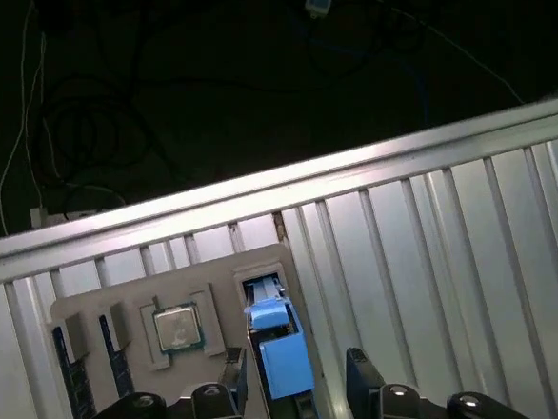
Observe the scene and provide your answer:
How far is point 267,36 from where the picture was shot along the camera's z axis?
1.185 m

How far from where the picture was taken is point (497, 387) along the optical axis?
336 mm

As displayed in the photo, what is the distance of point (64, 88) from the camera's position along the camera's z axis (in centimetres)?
115.5

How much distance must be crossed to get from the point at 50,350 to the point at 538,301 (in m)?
0.438

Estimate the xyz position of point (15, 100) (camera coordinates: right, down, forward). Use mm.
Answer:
(-813, -337, 1154)

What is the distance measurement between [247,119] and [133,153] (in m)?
0.363

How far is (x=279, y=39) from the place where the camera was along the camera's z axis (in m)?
1.187

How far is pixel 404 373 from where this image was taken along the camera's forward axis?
332 millimetres

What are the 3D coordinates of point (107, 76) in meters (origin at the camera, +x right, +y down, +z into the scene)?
(-0.529, -0.409, 1.157)

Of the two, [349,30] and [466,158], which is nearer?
[466,158]

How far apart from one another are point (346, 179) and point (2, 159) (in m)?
1.227

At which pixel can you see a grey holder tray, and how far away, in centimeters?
(220,281), 31.9 centimeters

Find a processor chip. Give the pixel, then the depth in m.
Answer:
[175,329], 0.303 m

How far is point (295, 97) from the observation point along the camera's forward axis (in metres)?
1.187

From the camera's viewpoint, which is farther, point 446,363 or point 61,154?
point 61,154

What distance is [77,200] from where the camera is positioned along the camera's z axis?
1.143 metres

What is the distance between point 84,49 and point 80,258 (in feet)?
3.543

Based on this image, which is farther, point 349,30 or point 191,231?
point 349,30

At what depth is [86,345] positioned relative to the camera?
1.008 ft

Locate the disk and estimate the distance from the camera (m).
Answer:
(279, 352), 0.170 m
